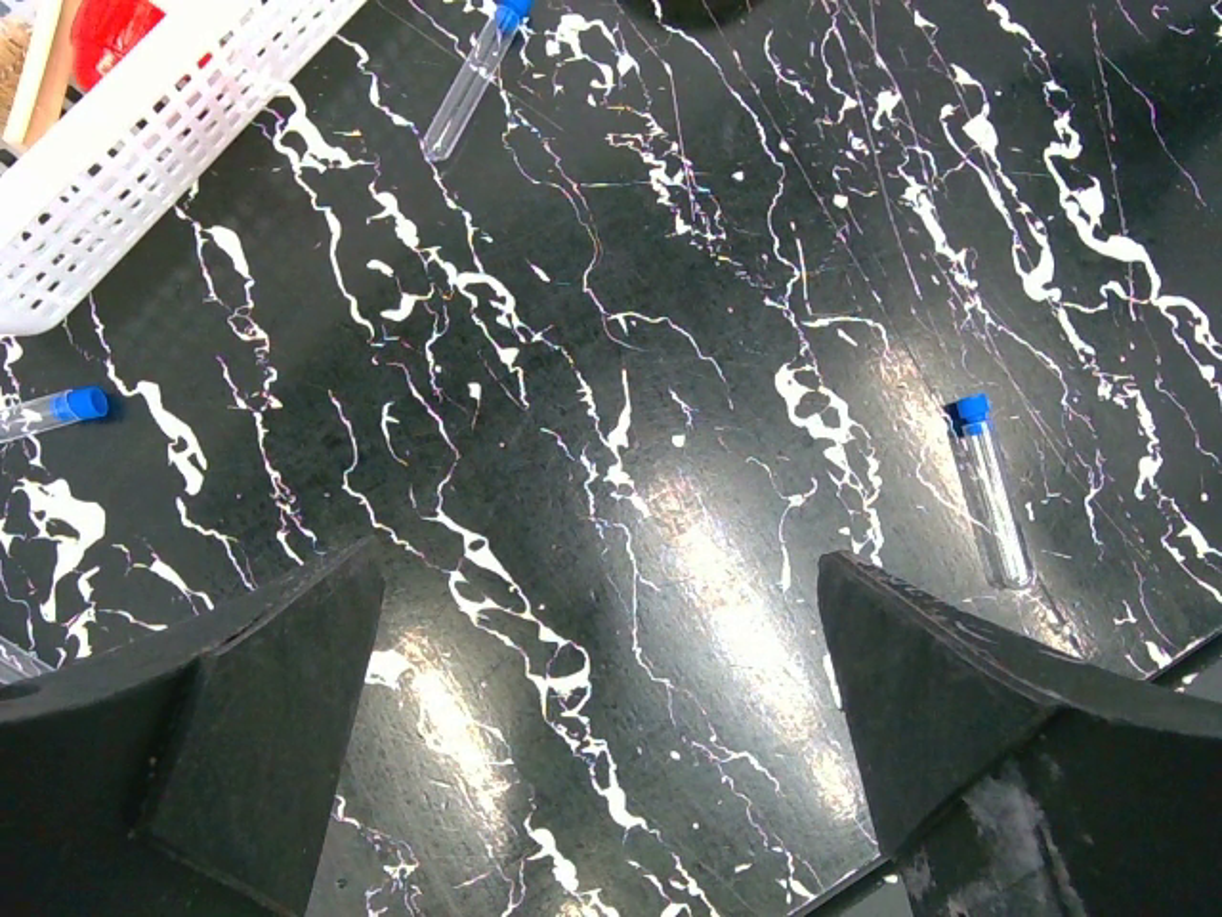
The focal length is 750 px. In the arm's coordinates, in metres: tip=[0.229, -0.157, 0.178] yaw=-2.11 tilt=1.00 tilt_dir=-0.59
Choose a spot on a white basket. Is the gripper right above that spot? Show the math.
White basket: at (107, 138)
Spot straight below the gripper: (574, 562)
Offset right in the image ≈ -0.145 m
Offset up in the image ≈ 0.123 m
Image right, in the arm's axes = (cos(yaw), sin(yaw)) = (cos(-2.11), sin(-2.11)) = (-0.513, -0.858)
Image up, in the arm's axes = (-sin(yaw), cos(yaw)) = (0.858, -0.513)
Move = offset right * image right + offset up * image up = -0.145 * (-0.513, -0.858) + 0.123 * (0.858, -0.513) = (0.180, 0.061) m
New position = tip + move = (0.229, -0.157) + (0.180, 0.061) = (0.409, -0.096) m
Length of the move = sqrt(0.180^2 + 0.061^2) = 0.190 m
Lined up (within 0.02 m)? 0.190 >= 0.02, so no
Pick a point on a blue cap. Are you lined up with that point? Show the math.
Blue cap: at (79, 402)
Spot straight below the gripper: (574, 562)
Offset right in the image ≈ -0.201 m
Offset up in the image ≈ 0.061 m
Image right, in the arm's axes = (cos(yaw), sin(yaw)) = (cos(-2.11), sin(-2.11)) = (-0.513, -0.858)
Image up, in the arm's axes = (-sin(yaw), cos(yaw)) = (0.858, -0.513)
Move = offset right * image right + offset up * image up = -0.201 * (-0.513, -0.858) + 0.061 * (0.858, -0.513) = (0.155, 0.141) m
New position = tip + move = (0.229, -0.157) + (0.155, 0.141) = (0.384, -0.016) m
Length of the move = sqrt(0.155^2 + 0.141^2) = 0.210 m
Lined up (within 0.02 m)? 0.210 >= 0.02, so no
